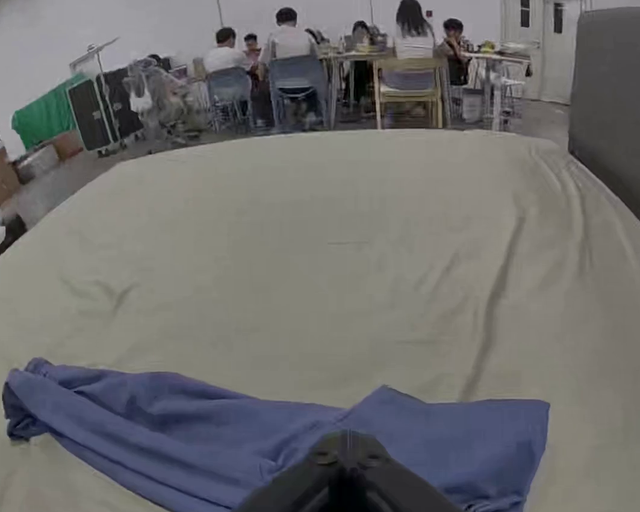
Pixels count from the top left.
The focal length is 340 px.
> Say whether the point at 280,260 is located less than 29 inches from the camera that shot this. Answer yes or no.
yes
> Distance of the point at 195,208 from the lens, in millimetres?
Looks like 828 millimetres.
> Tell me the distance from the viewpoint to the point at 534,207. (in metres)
I'd say 0.626 metres.
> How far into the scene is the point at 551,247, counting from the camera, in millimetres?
It's roughly 511 millimetres from the lens.
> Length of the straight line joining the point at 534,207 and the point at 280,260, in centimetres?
Just about 53.0 centimetres.
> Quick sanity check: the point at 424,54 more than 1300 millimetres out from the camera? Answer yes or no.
yes
